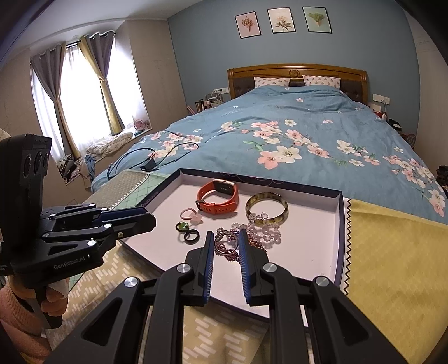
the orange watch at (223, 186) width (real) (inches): 2.7
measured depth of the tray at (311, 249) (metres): 0.180
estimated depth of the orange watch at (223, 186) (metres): 0.284
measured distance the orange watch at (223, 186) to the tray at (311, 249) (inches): 6.6
